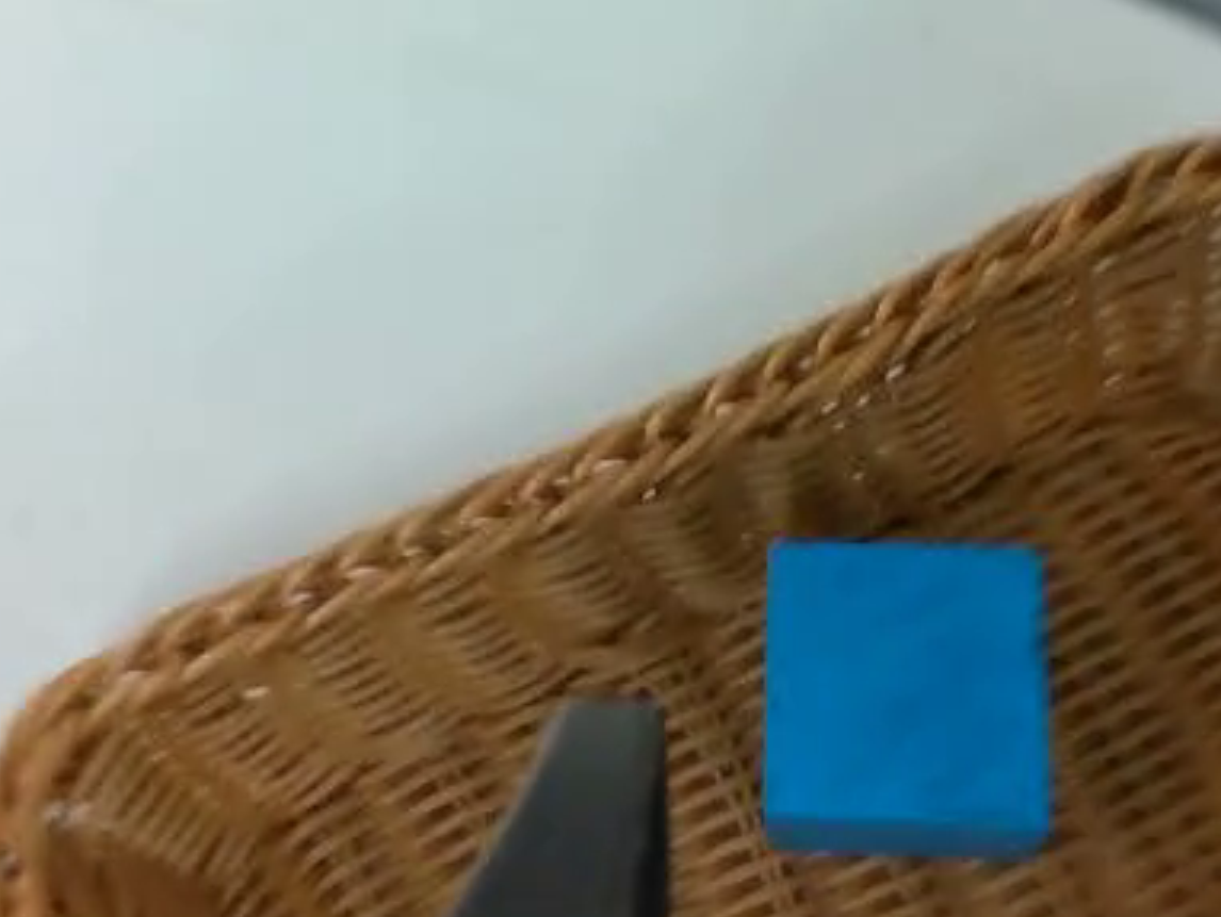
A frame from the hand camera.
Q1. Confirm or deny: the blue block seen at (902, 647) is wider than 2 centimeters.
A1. Yes

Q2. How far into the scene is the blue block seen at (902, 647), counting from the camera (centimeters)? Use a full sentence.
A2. The blue block seen at (902, 647) is at a depth of 34 centimeters.

